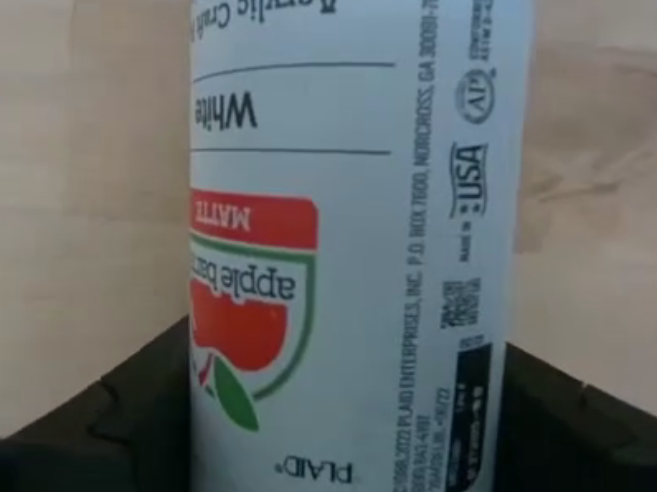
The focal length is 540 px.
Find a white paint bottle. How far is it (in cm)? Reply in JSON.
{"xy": [354, 220], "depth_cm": 6.1}
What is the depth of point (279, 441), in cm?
6.7
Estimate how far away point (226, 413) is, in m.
0.071
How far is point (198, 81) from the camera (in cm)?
7.1
